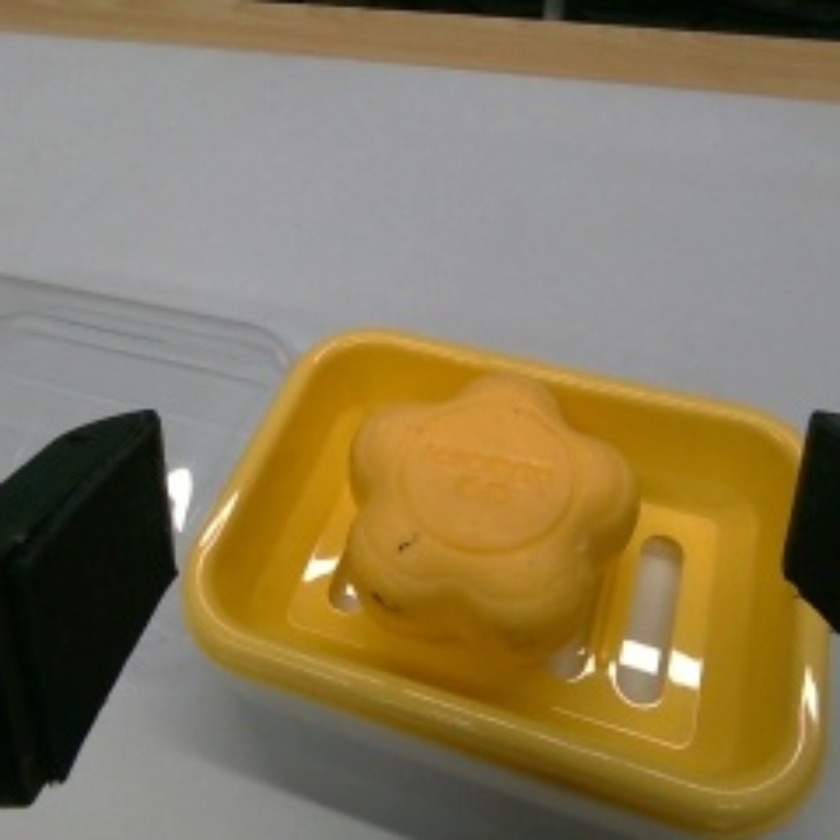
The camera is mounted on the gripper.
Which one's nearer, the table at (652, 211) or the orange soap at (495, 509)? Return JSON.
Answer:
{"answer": "orange soap"}
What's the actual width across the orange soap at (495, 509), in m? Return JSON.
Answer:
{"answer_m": 0.060}
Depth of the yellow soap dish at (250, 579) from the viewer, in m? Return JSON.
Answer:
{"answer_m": 0.173}
